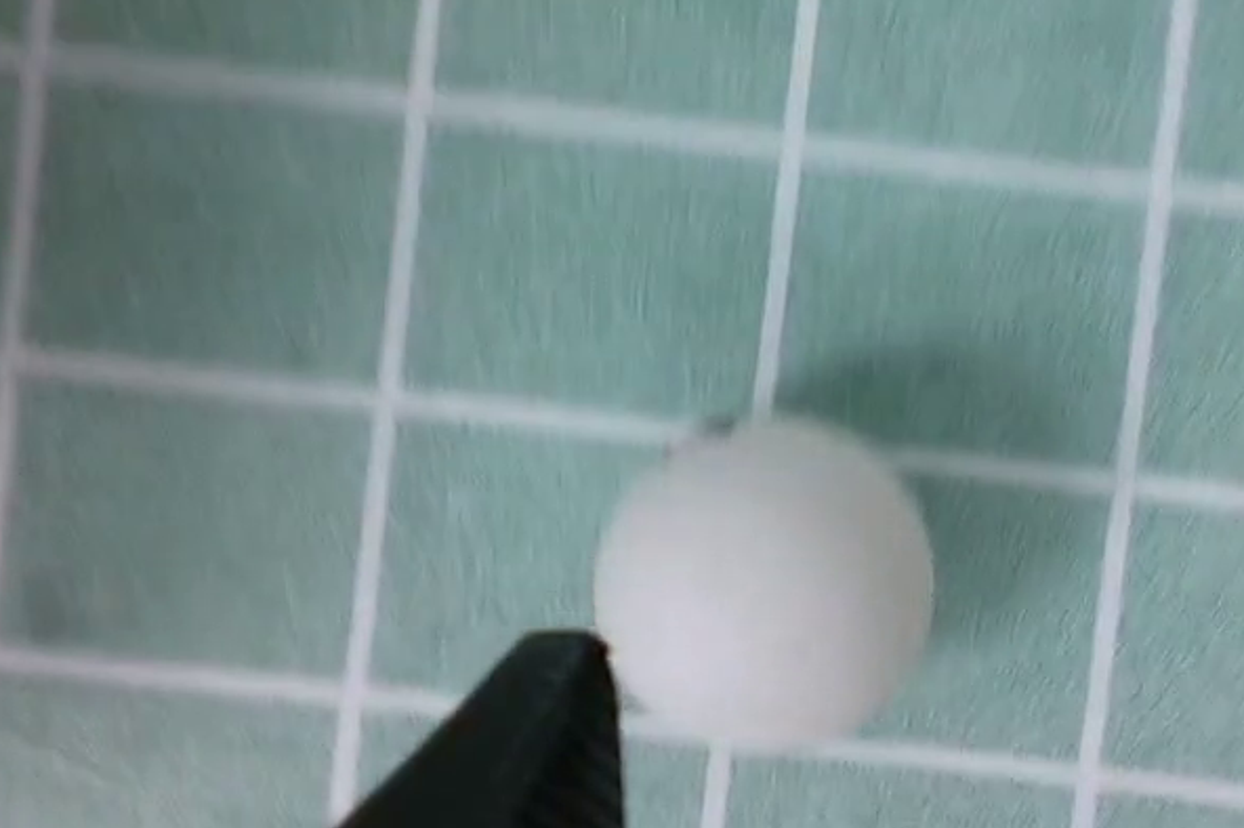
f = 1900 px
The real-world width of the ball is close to 4 cm.
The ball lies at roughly 22 cm from the camera.
